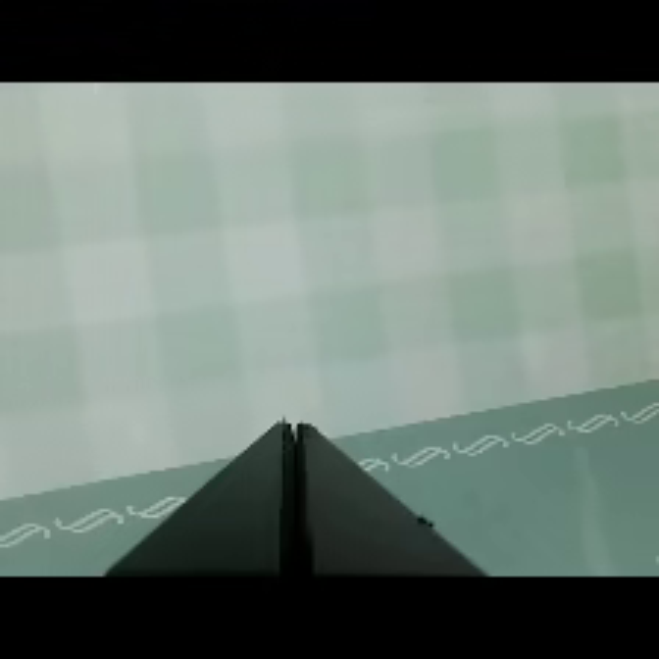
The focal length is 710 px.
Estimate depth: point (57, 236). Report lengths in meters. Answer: 0.34
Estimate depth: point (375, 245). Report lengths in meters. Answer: 0.37
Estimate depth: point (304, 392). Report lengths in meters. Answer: 0.37
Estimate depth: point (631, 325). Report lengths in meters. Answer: 0.40
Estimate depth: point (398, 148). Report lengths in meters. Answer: 0.38
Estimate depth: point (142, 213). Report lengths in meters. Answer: 0.35
